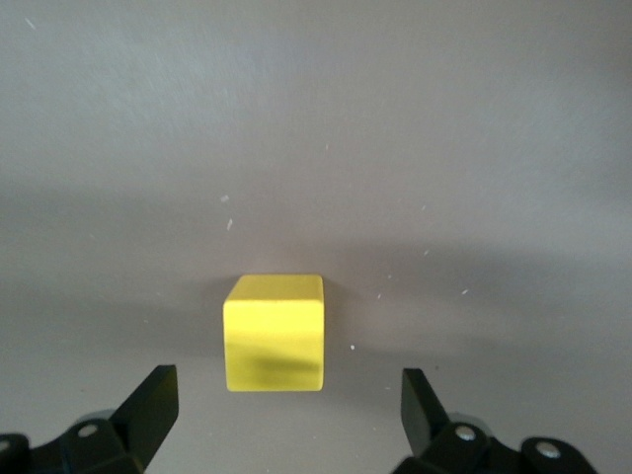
> Determine the lateral and vertical displacement of the end effector required to align it with the yellow block located at column 273, row 311 in the end effector's frame. I need it in inches. Roughly is fine.
left by 0 inches / up by 1 inch
